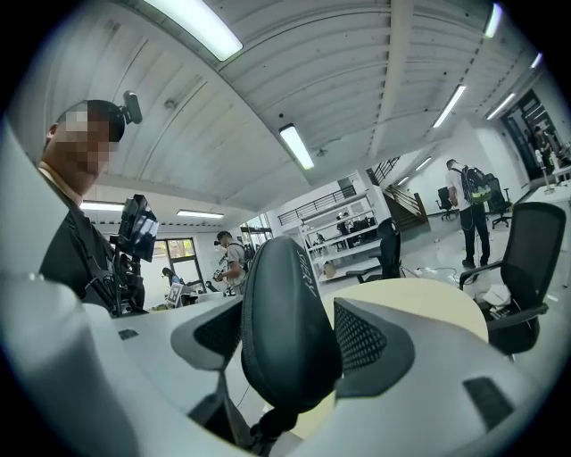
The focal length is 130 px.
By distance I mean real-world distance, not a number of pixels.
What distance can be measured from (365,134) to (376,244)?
248.8 cm

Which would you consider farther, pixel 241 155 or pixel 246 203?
pixel 246 203

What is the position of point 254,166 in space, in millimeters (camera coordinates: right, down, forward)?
(-640, -1238, 2394)

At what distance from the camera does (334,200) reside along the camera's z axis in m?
8.557

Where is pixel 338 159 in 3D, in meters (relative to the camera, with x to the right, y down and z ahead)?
(1.251, -1.797, 3.028)

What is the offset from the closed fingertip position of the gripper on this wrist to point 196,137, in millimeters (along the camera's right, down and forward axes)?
(-1159, -1256, 1215)

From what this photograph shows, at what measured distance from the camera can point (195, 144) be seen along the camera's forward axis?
1.417 m

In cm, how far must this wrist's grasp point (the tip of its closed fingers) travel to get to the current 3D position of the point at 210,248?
513.9

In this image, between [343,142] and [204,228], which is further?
[204,228]

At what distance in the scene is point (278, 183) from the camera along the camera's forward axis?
3.354 metres

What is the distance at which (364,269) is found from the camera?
9.519 ft

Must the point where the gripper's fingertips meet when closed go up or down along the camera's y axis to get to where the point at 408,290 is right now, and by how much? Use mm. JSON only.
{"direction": "down", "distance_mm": 289}

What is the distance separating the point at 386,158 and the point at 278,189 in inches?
124.66

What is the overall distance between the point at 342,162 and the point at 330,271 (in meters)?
2.818

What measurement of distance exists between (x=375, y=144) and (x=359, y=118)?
106.6cm

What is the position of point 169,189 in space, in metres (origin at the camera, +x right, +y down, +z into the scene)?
(-2.070, -0.726, 1.848)

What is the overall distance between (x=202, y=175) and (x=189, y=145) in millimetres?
716

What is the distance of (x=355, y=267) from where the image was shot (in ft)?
10.714

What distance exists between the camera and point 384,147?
2.838 m

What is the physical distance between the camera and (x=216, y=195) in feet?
9.438

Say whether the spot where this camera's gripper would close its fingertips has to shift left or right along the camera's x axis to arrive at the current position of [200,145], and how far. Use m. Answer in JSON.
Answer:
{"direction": "left", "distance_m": 1.187}

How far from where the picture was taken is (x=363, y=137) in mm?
2323

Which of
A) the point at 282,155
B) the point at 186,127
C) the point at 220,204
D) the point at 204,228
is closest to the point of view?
the point at 186,127

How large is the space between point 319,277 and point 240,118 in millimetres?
3669

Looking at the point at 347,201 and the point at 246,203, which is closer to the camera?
the point at 347,201

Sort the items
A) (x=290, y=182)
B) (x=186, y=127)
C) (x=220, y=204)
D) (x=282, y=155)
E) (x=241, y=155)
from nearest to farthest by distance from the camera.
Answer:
(x=186, y=127) → (x=241, y=155) → (x=282, y=155) → (x=220, y=204) → (x=290, y=182)

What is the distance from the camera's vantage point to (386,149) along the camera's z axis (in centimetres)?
293.3
